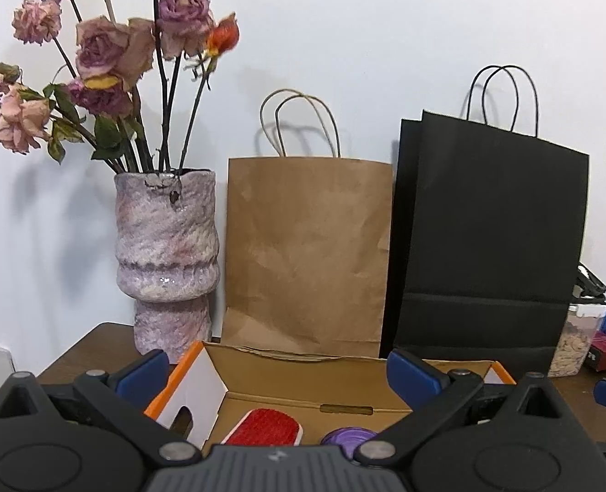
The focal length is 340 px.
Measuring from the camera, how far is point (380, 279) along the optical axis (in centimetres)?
39.9

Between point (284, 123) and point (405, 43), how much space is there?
21.1 centimetres

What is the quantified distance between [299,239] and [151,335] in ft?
0.720

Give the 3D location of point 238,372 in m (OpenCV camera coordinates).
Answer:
(-0.068, 0.134, 0.340)

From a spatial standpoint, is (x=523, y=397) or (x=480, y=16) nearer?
(x=523, y=397)

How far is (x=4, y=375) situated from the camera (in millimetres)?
557

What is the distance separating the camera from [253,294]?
0.427 metres

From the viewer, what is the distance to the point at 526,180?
1.095 feet

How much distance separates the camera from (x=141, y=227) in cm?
34.1

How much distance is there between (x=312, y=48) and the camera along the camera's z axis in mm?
411

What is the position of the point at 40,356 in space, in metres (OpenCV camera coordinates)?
(-0.564, 0.232, 0.545)

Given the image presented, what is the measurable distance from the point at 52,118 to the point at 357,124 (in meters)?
0.375

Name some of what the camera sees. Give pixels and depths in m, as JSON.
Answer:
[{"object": "purple lid", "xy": [347, 436], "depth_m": 0.281}, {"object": "cardboard box", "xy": [308, 374], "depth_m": 0.338}, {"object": "red brush", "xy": [265, 427], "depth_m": 0.254}]

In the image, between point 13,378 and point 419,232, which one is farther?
point 419,232

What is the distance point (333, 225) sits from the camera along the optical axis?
39.7 centimetres

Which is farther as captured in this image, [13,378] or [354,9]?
[354,9]

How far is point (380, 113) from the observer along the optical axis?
16.87 inches

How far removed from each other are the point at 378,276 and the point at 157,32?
1.154 ft
